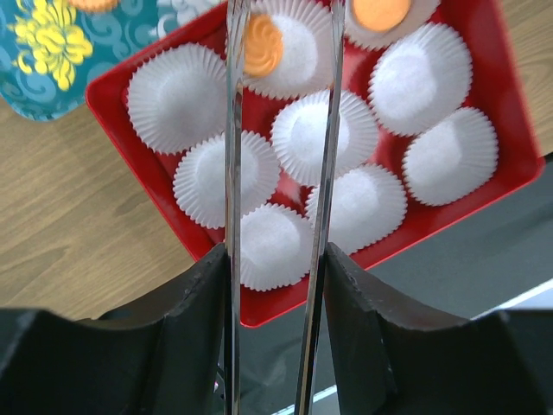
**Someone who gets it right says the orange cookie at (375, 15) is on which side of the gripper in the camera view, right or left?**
Right.

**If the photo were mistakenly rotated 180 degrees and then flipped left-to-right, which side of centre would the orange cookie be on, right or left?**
Right.

